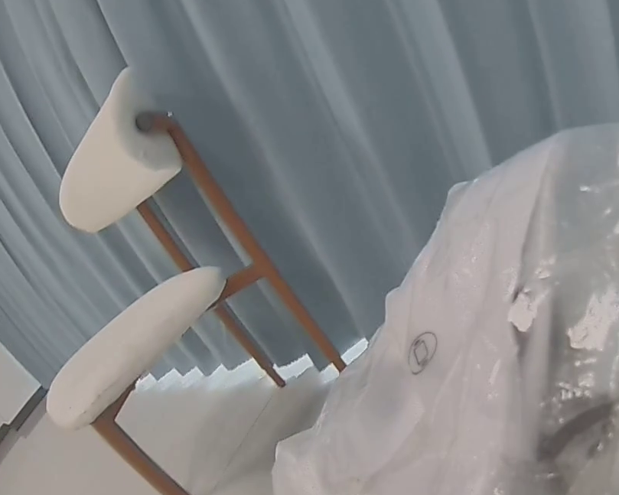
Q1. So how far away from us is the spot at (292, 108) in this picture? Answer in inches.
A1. Roughly 30.5 inches.

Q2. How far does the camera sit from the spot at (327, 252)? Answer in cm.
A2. Roughly 84.6 centimetres.

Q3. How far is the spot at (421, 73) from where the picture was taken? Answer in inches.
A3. Roughly 25.5 inches.

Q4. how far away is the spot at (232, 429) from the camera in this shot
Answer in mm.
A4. Roughly 1070 millimetres.

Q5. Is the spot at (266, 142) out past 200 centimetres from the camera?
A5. No.

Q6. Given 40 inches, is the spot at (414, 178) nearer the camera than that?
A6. Yes.

